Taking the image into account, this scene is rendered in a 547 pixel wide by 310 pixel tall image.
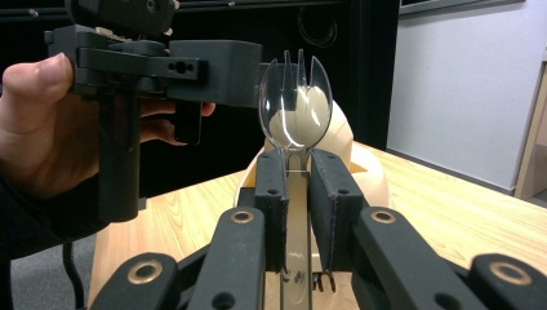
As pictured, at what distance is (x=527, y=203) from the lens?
0.42 m

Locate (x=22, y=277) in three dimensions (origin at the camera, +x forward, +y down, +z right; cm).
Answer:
(127.6, 55.9, -114.5)

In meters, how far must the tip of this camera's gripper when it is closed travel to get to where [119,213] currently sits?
0.17

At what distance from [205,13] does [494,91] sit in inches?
54.30

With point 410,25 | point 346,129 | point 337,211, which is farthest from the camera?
point 410,25

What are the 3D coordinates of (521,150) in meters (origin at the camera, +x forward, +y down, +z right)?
(1.244, -0.019, 1.112)

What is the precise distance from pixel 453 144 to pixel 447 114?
0.16 metres

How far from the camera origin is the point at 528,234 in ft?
1.18

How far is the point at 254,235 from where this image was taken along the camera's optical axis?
0.199 feet

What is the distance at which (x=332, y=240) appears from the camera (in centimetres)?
7.6

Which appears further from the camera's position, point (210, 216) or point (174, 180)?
point (174, 180)

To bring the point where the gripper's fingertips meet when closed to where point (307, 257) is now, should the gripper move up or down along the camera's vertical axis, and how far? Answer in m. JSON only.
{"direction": "down", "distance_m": 0.025}

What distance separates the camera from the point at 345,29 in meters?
1.54

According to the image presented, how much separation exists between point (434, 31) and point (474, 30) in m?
0.19

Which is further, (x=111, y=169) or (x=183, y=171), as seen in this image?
(x=183, y=171)

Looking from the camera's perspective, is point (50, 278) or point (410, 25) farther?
point (410, 25)

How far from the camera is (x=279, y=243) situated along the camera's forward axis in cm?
7.6

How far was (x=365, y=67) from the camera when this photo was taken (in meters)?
1.51

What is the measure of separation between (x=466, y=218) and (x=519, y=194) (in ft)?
4.12

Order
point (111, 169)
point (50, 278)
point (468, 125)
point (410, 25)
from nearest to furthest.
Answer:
1. point (111, 169)
2. point (50, 278)
3. point (468, 125)
4. point (410, 25)

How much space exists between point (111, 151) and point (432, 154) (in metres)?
1.76

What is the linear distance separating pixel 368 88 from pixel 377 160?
1.45 metres

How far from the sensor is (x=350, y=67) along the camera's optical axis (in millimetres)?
1565

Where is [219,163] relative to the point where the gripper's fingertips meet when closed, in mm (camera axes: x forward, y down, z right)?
(1379, 40, -290)

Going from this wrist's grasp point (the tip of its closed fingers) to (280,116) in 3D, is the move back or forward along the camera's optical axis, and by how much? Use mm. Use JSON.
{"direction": "back", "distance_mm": 18}

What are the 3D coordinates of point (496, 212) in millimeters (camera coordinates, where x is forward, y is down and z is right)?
(405, 84, 325)

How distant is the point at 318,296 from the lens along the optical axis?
19.4cm
